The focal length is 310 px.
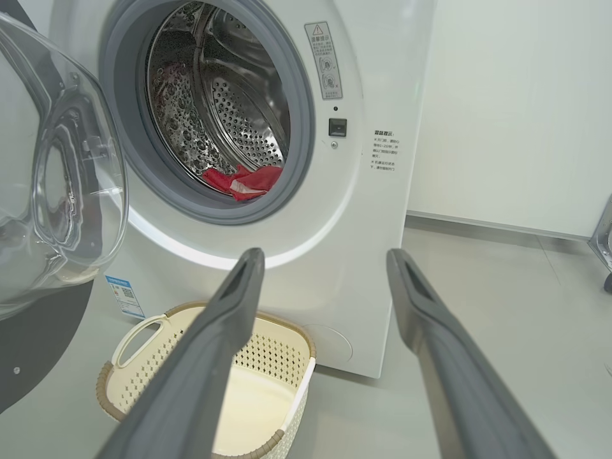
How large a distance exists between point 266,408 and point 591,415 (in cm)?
56.2

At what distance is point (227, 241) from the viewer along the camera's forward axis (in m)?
0.511

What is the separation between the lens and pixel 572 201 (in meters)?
0.845

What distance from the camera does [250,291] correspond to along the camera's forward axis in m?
0.087

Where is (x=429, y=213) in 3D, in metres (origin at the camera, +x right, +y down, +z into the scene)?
(0.399, -0.052, 1.004)

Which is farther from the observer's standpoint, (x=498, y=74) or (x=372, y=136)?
(x=498, y=74)

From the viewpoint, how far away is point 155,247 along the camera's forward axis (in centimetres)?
54.3

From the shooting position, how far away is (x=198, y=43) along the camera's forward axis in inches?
26.78

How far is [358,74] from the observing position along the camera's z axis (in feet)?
1.064

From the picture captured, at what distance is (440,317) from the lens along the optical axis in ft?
0.251

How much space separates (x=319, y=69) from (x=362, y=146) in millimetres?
96

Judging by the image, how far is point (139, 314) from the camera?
2.187ft

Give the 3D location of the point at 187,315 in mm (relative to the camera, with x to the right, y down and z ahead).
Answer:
(-206, 150, 554)

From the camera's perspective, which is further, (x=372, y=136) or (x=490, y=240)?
(x=490, y=240)

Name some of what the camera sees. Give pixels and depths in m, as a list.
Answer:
- wheeled leg [609, 257]: 0.826 m

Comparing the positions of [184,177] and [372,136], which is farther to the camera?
[184,177]

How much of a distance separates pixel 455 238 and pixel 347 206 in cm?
76.2

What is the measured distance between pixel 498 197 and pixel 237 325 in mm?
1019
